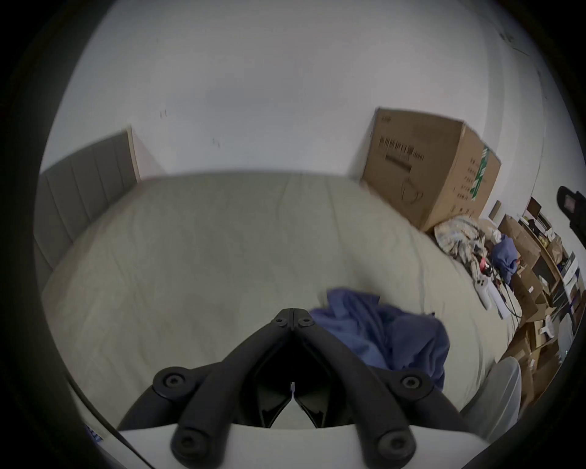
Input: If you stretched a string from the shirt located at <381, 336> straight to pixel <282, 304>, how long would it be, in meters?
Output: 0.188m
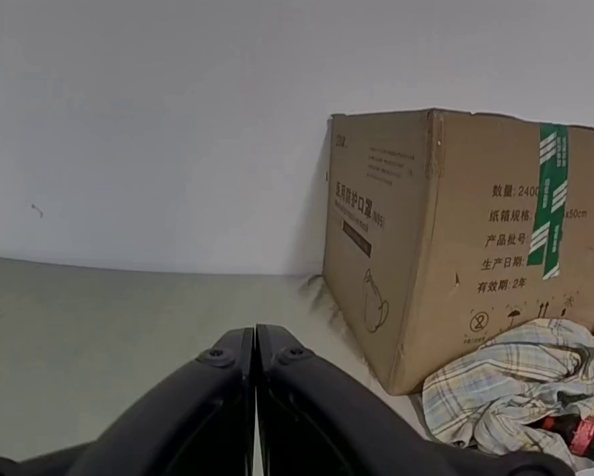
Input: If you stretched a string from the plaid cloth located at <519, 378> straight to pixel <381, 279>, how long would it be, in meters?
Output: 0.319m
